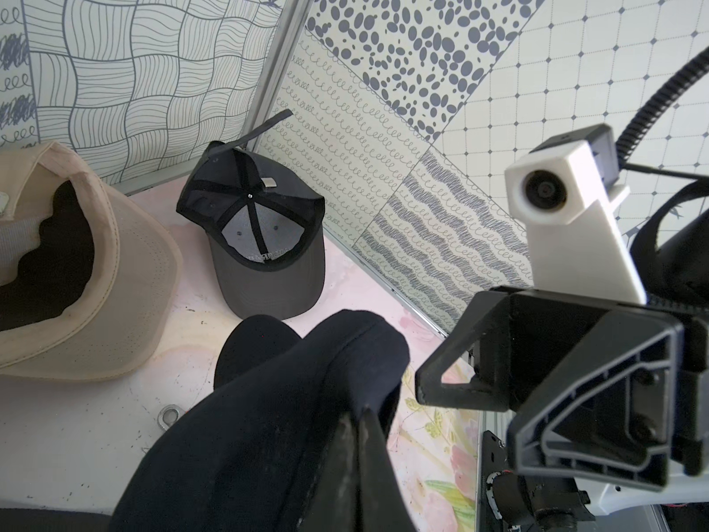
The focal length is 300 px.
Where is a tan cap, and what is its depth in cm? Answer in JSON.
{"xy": [60, 264], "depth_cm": 32.6}
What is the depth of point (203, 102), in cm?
52.0
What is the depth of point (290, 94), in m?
0.638
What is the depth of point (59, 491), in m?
0.258
